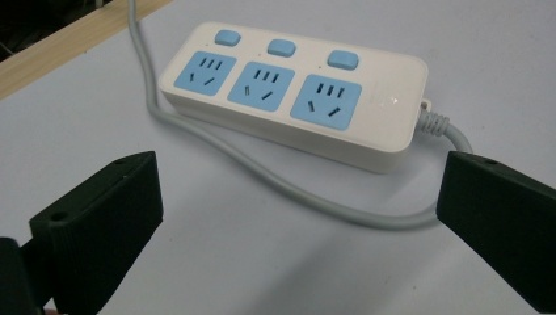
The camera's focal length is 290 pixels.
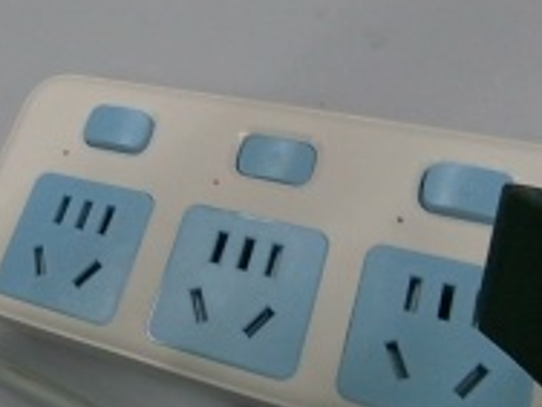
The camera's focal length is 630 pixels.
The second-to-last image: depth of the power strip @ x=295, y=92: 172 mm.
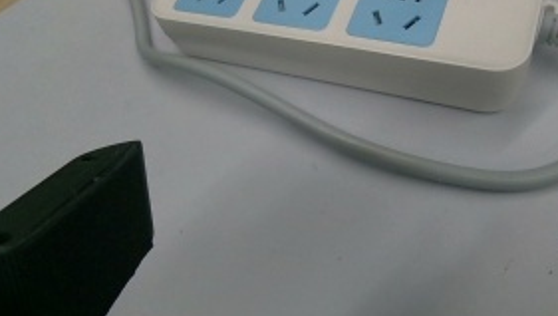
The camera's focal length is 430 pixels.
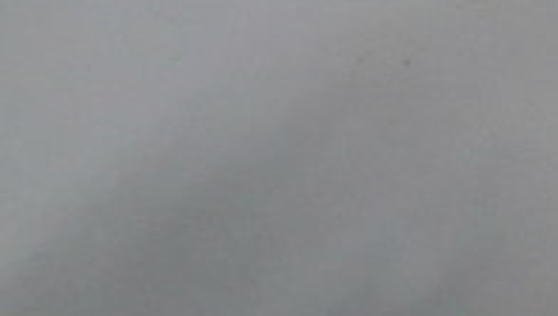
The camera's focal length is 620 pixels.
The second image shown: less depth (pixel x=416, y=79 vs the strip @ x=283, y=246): The strip @ x=283, y=246.
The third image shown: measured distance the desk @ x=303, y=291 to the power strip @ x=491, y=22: 119 mm.
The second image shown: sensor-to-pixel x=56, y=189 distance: 154 mm.
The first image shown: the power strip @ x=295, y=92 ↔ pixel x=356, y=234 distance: 89 mm.
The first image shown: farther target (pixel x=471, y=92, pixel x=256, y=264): Pixel x=471, y=92.
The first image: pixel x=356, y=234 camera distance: 158 mm.
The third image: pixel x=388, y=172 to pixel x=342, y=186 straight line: 19 mm.
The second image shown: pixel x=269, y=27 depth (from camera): 205 mm.
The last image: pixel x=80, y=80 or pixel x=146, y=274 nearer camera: Pixel x=146, y=274.
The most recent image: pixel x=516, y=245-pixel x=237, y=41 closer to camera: Pixel x=516, y=245.
